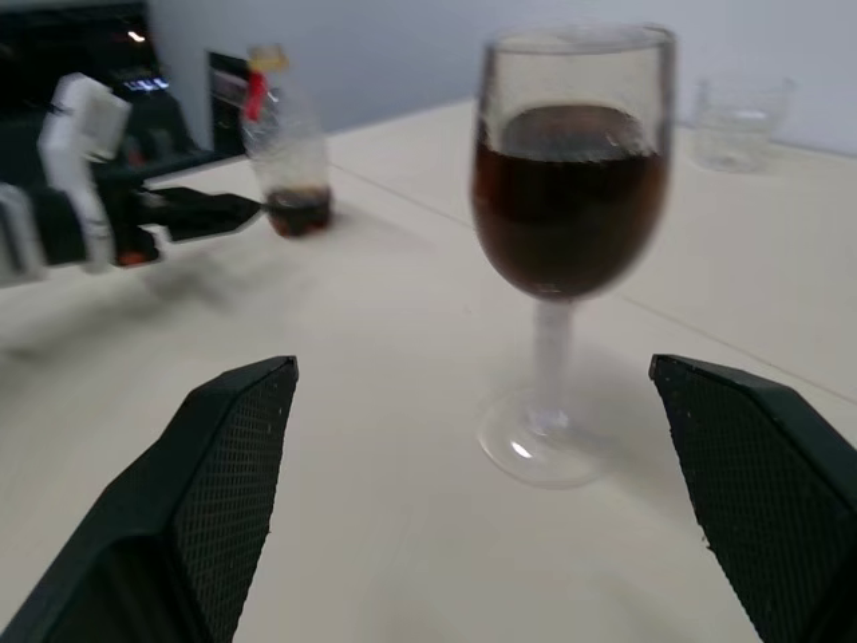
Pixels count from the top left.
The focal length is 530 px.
Which of these two is further from the camera: the stem, the bottle? the bottle
Estimate the bottle's real width, not how big it looks in the image. 6.3 centimeters
I'd like the real length of the bottle, please. 14.9 centimeters
